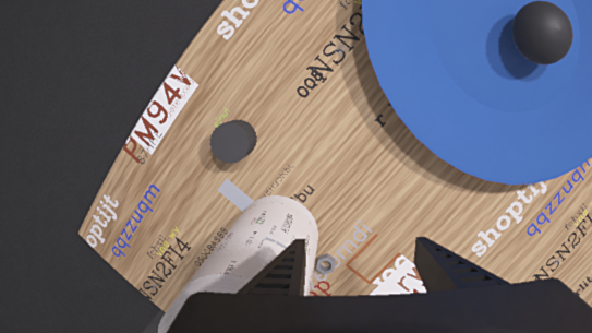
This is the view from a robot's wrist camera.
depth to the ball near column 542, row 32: 167 mm
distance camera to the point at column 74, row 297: 1192 mm
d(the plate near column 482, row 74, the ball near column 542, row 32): 54 mm
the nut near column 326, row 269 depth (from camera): 258 mm
